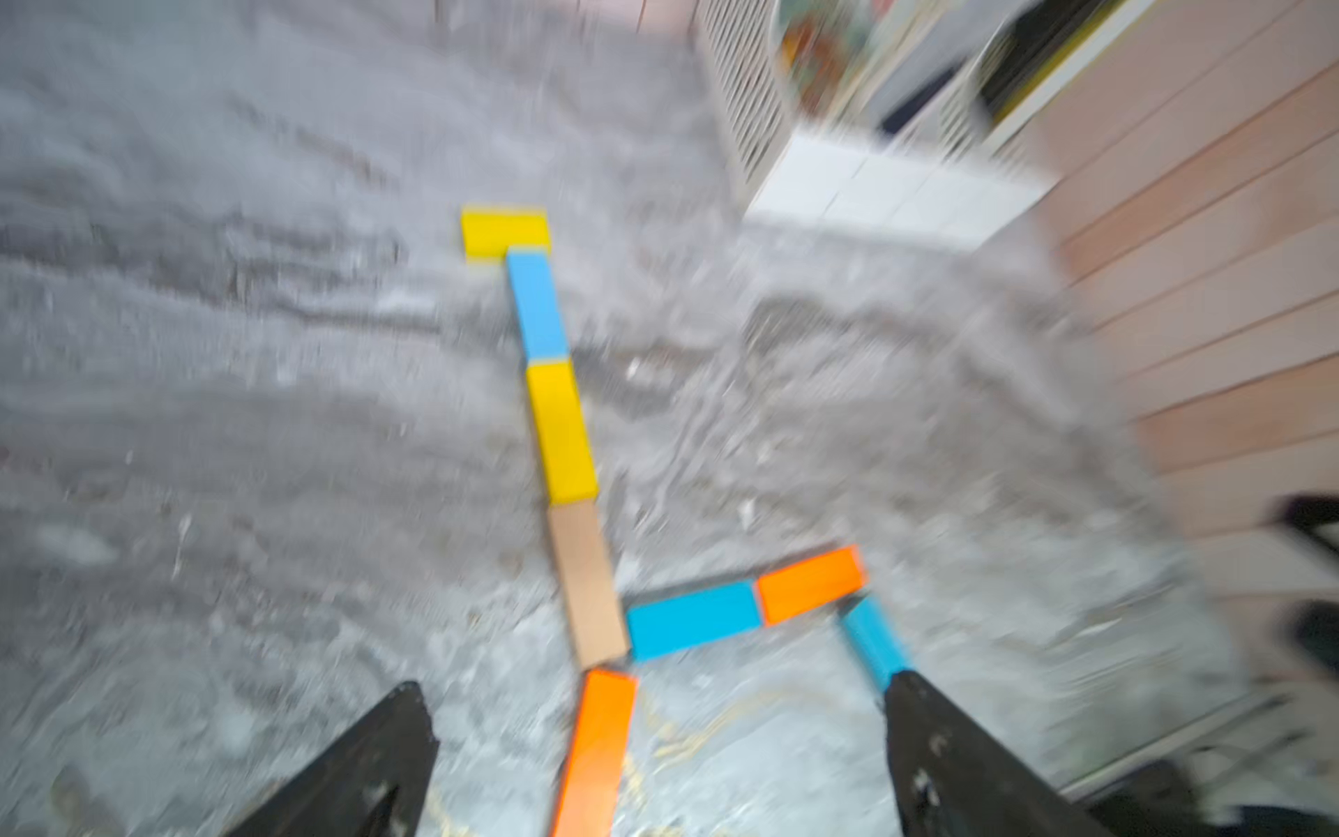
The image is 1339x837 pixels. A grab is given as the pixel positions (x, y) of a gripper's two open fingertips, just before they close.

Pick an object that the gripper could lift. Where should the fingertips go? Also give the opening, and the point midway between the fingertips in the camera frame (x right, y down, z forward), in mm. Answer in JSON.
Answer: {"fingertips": [[840, 656], [884, 610]], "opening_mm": 52, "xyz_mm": [147, 138, 336]}

